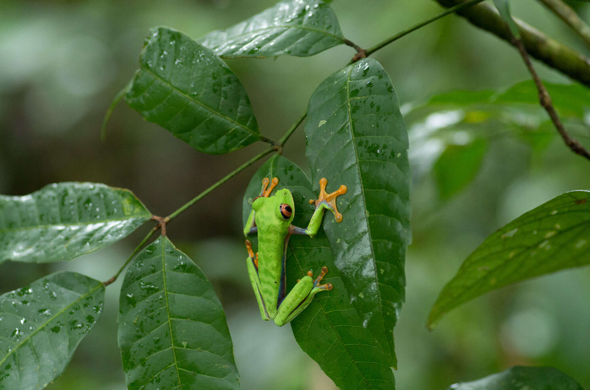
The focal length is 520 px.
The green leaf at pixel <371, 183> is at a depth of 18 centimetres.
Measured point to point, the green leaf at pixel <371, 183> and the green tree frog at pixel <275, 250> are 7 centimetres apart.
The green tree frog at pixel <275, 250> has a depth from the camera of 23 centimetres.
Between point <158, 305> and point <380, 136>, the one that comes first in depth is point <380, 136>.
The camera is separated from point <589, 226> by 21 centimetres.
